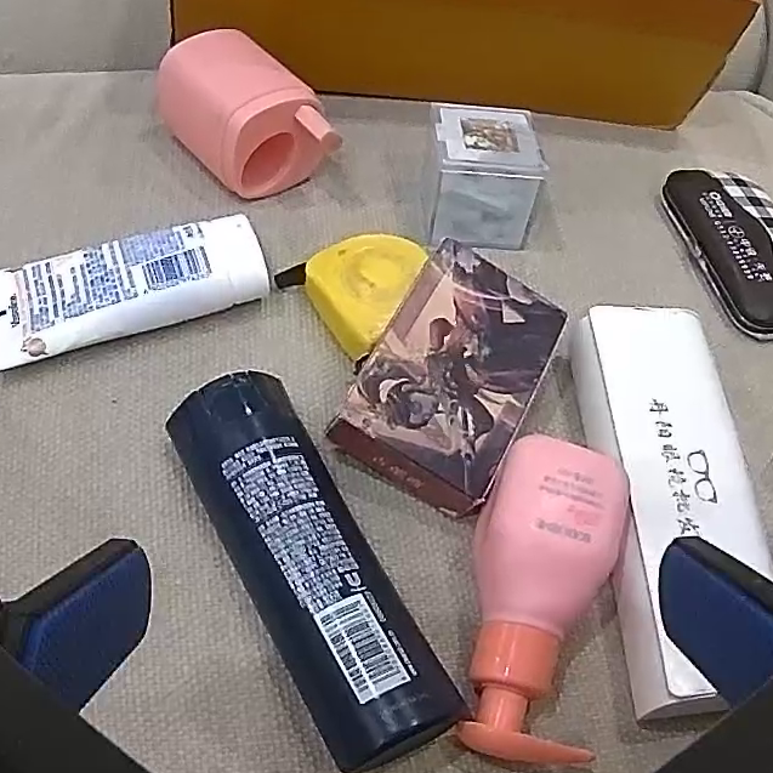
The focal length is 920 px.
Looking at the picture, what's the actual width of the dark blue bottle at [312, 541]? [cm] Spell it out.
four centimetres
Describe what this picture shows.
An open gripper faces a beige fabric surface scattered with bottles, a white tube, a yellow tape measure, an illustrated box, a clear plastic box, glasses cases and a pink container.
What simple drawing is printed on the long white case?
It has an outline drawing of a pair of glasses.
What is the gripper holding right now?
Nothing, its jaws are open.
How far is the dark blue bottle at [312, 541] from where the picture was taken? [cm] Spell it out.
twenty-seven centimetres
